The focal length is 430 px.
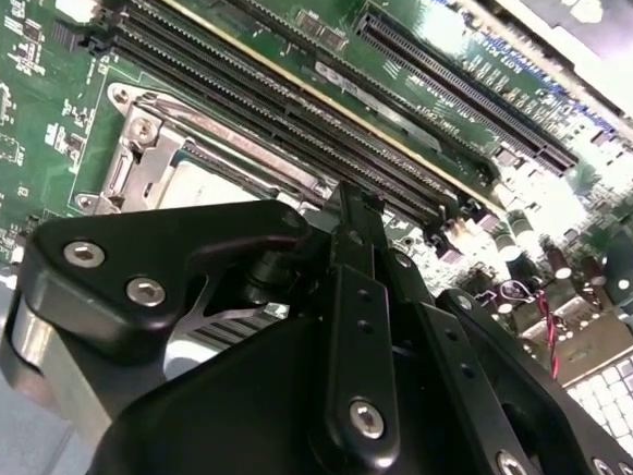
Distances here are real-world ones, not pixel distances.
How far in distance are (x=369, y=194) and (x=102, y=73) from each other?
0.10 m

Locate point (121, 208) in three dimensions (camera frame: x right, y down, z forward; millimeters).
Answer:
(-81, -12, 179)

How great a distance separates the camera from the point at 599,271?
177 mm

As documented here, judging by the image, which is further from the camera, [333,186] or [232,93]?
[333,186]

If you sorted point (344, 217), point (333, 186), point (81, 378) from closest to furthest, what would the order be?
point (81, 378) → point (344, 217) → point (333, 186)

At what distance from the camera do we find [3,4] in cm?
13.9

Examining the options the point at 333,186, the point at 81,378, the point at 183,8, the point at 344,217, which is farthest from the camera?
the point at 333,186

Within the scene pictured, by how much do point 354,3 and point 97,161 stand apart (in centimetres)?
11.6

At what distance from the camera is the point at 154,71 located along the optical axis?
0.14 m

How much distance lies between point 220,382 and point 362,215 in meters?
0.09

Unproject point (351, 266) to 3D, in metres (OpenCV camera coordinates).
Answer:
(0.009, 0.007, 0.107)

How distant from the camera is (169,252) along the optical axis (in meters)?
0.08

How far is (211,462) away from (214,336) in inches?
7.05

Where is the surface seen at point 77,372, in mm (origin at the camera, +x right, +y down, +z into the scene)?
(-37, 21, 67)

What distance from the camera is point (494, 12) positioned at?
0.226ft

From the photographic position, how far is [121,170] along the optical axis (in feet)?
0.55

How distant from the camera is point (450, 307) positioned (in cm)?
11.6

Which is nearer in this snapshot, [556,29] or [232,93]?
[556,29]

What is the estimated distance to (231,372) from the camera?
6.9 centimetres

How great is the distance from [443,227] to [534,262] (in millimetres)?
55

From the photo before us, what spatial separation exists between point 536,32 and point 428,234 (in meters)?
0.10

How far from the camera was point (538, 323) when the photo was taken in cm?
18.9

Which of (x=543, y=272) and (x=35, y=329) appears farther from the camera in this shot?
(x=543, y=272)
